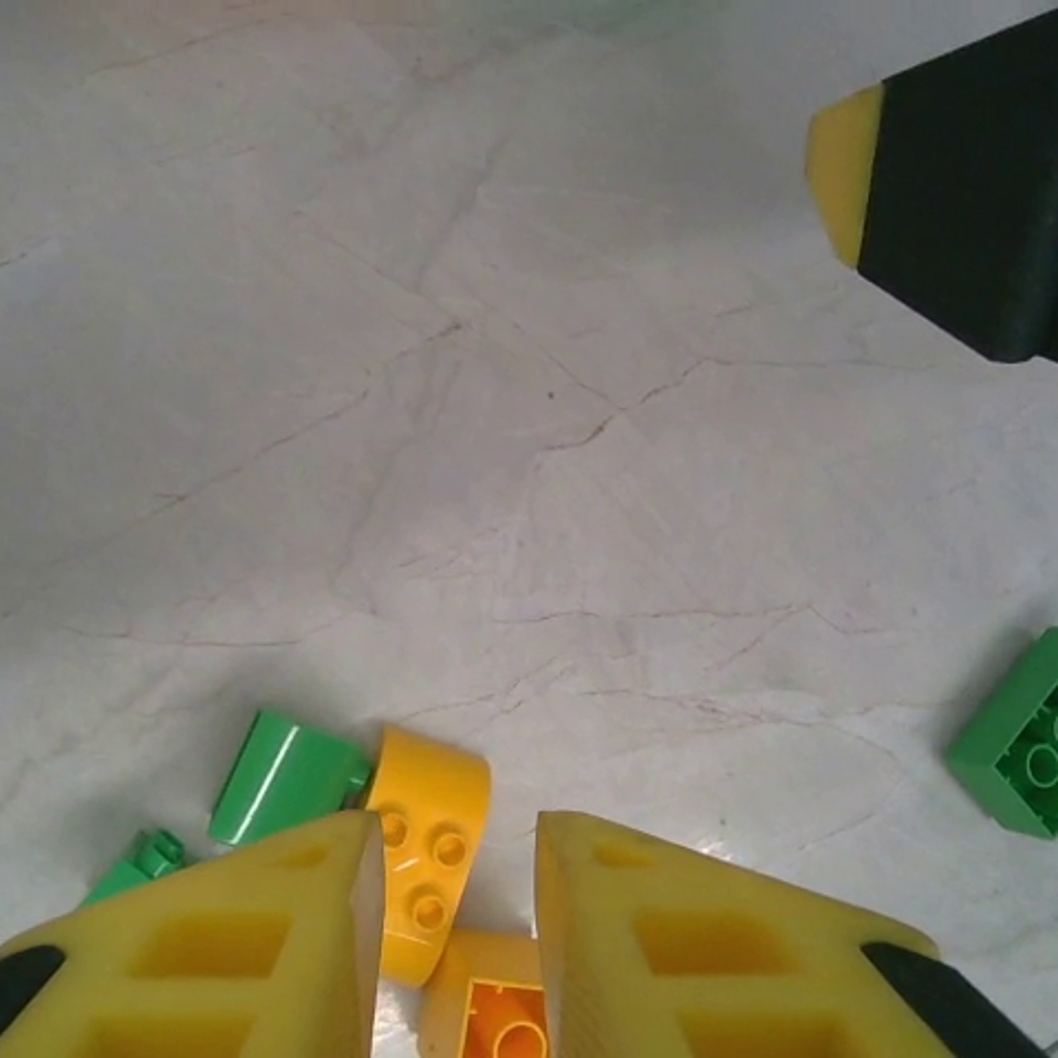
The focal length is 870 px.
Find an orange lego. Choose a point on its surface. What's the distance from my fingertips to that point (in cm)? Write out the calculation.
Where the fingertips would meet: at (462, 859), depth ≈ 9.3 cm
Orange lego: at (430, 792), depth ≈ 22.6 cm
Forward = object depth − fingertip depth = 22.6 − 9.3 = 13.3 cm
Right of the fingertips ≈ -0.7 cm
Down from the fingertips ≈ 3.3 cm
Total distance = √(forward² + right² + down²) = √(13.3² + (-0.7)² + 3.3²) = 13.7 cm
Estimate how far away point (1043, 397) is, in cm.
31.2
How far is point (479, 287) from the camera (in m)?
0.268
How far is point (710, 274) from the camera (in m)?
0.287
